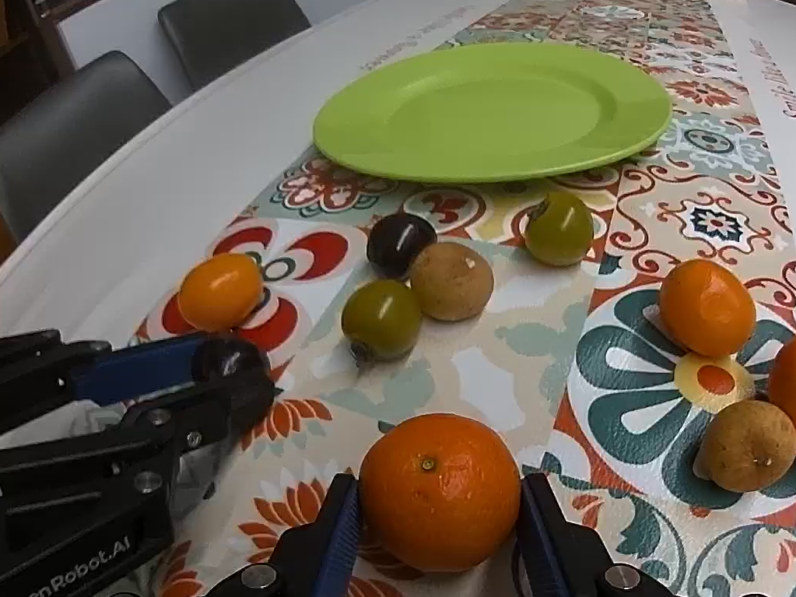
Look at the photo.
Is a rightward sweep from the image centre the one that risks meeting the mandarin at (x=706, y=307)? yes
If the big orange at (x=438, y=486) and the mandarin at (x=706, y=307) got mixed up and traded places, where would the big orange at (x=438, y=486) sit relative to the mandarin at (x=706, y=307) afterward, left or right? right
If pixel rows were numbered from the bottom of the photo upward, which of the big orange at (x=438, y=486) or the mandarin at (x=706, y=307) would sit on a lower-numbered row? the big orange
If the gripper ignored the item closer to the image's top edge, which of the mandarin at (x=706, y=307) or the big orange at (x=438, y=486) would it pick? the big orange
